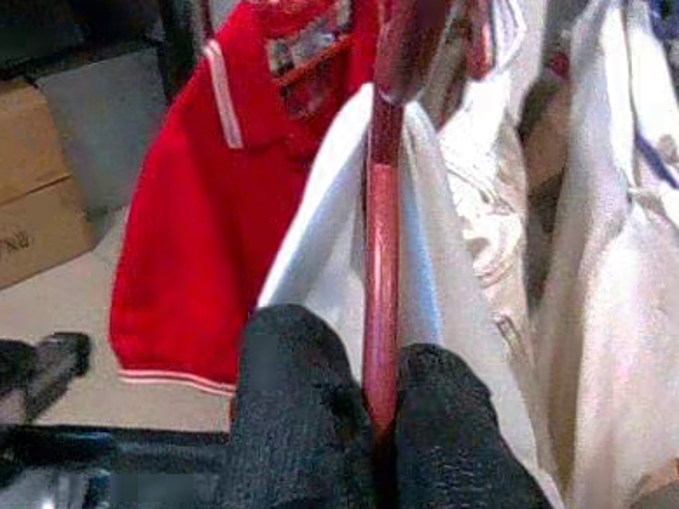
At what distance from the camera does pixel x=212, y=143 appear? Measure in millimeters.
509
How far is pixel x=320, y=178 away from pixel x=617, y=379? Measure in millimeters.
367
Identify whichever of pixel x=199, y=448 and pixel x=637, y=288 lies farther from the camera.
pixel x=637, y=288
